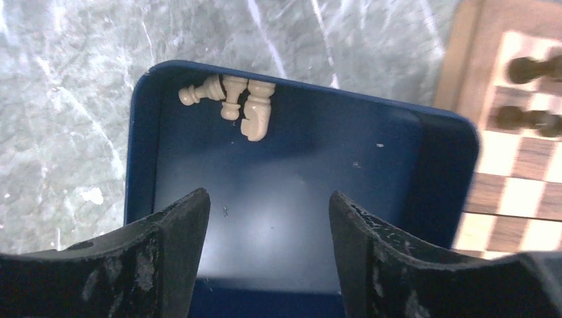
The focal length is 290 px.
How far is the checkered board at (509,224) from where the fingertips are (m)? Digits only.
0.190
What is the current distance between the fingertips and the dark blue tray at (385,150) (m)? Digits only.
0.104
